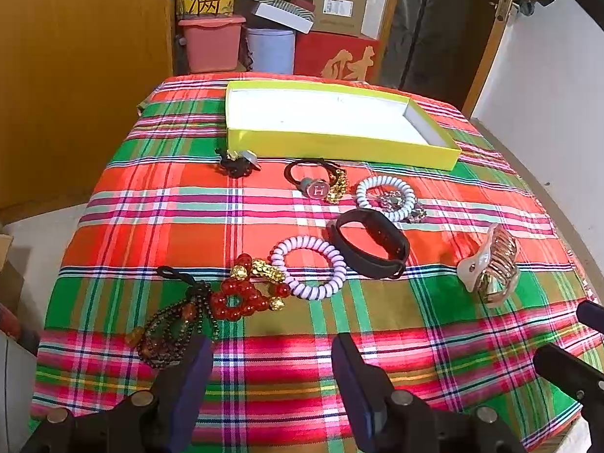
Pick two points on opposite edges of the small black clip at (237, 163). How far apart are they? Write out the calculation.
Actual size ≈ 3.8 cm
Edges: (218, 163), (259, 165)
Size in the image = √((259 - 218)² + (165 - 163)²) = 41 px
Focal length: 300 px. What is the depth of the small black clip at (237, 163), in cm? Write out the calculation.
Distance from the camera = focal length · actual size / size in the image = 300 · 3.8 / 41 = 27.8 cm
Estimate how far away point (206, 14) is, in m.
0.718
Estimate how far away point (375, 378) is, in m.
0.086
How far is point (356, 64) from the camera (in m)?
1.091
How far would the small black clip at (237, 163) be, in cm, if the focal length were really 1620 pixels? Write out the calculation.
Distance from the camera = focal length · actual size / size in the image = 1620 · 3.8 / 41 = 150.1 cm
